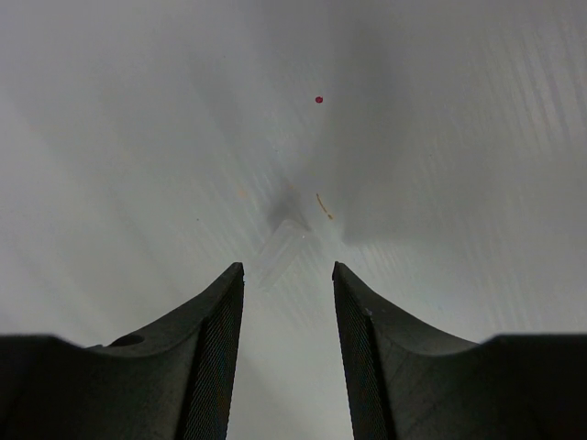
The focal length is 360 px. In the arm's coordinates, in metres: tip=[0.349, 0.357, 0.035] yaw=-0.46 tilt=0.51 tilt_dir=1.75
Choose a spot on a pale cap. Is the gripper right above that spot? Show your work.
Pale cap: at (280, 246)
Spot straight below the gripper: (303, 244)
Offset right in the picture ≈ -0.012 m
Offset up in the picture ≈ -0.003 m
Picture right, in the arm's axes = (cos(yaw), sin(yaw)) = (cos(-0.46), sin(-0.46)) = (0.896, -0.444)
Picture up, in the arm's axes = (-sin(yaw), cos(yaw)) = (0.444, 0.896)
Move = offset right × picture right + offset up × picture up = -0.012 × (0.896, -0.444) + (-0.003) × (0.444, 0.896) = (-0.012, 0.003) m
Target = tip + move = (0.349, 0.357) + (-0.012, 0.003) = (0.337, 0.360) m
Length of the move = √((-0.012)² + 0.003²) = 0.012 m
Lined up (within 0.02 m)? 0.012 < 0.02, so yes
